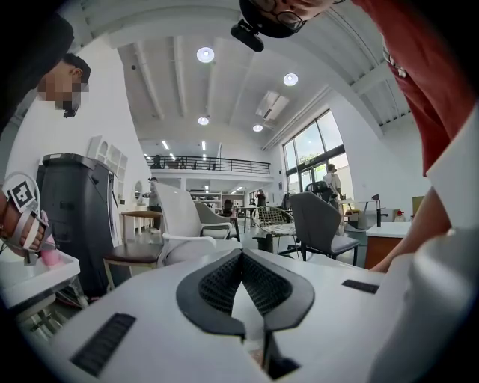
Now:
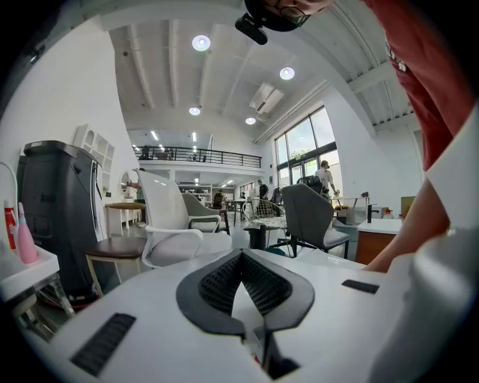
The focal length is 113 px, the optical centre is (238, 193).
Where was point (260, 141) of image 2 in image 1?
[268, 147]
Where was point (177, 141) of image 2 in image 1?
[187, 150]
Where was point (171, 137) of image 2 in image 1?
[182, 146]
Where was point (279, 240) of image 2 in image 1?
[289, 247]
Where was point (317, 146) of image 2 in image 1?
[326, 150]
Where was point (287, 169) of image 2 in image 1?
[296, 174]
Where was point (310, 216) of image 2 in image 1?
[318, 223]
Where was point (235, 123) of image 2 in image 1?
[243, 131]
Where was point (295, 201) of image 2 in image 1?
[302, 207]
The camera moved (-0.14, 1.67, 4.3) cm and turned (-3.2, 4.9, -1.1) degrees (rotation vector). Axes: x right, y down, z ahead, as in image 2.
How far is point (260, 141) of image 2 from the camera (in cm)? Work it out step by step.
Same point in image 1: (268, 147)
Lens distortion: small
With the camera's turn undone = (268, 147) rotated by (3.2, -4.9, 1.1) degrees = (259, 141)
Disparity in x = 259 − 260 = -1 px, too small to triangulate
Depth ≈ 516.6 cm
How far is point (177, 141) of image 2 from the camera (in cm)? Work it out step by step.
Same point in image 1: (187, 150)
Lens distortion: too large to triangulate
Depth ≈ 449.8 cm
